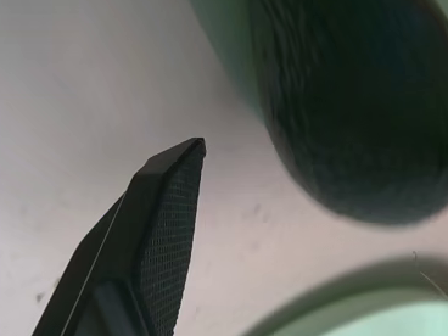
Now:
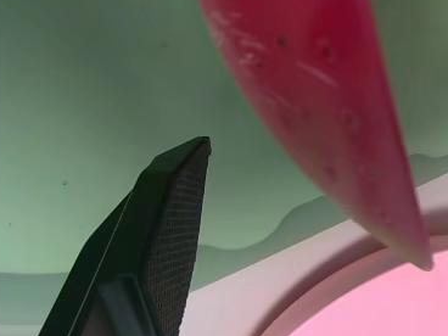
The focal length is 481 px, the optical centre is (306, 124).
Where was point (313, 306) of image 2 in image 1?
out of view
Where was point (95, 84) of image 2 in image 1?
out of view
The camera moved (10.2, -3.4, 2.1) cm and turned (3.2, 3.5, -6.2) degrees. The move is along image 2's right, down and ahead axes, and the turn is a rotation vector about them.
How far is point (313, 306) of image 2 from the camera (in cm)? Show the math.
Match in image 1: out of view, so can't triangulate
Estimated depth ≈ 22.5 cm
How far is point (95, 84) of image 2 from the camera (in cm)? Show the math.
Match in image 1: out of view, so can't triangulate
Estimated depth ≈ 13.8 cm
